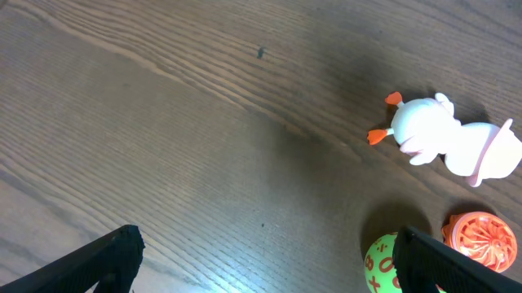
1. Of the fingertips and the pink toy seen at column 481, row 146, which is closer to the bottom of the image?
the fingertips
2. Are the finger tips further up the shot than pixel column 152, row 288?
yes
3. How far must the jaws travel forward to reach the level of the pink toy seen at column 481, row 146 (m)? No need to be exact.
0.13m
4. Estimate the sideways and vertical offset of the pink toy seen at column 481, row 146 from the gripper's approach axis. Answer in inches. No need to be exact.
right 7in, down 1in
